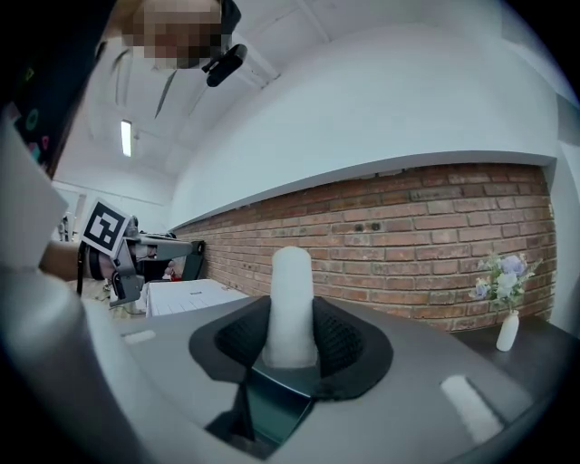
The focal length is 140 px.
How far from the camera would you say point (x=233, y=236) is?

42.9 in.

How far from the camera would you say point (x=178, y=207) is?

85.5 in.

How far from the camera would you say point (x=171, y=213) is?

107.8 in.

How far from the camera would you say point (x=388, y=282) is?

17.6 in.

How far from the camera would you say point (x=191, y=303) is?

24.8 in.

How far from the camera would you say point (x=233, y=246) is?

42.1 in.

